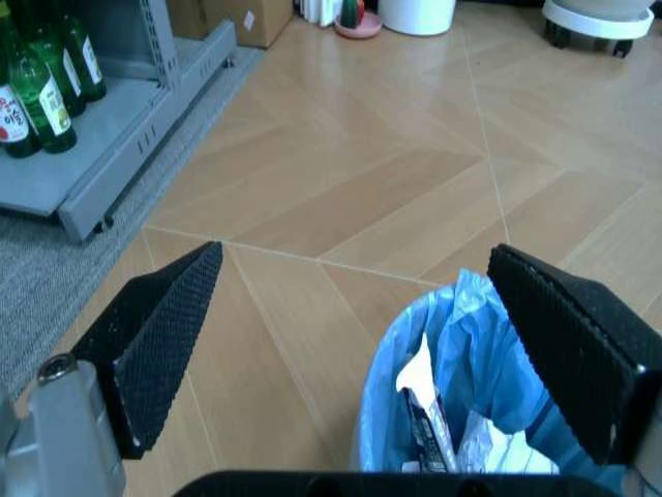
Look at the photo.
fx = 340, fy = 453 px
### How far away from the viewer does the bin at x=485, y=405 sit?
357mm

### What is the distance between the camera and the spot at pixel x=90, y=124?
759mm

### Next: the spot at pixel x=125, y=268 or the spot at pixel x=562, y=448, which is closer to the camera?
the spot at pixel x=562, y=448

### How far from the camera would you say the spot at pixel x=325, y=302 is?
609mm

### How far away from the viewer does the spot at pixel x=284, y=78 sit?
1161mm

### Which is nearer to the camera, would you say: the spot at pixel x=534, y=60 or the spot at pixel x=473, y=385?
the spot at pixel x=473, y=385

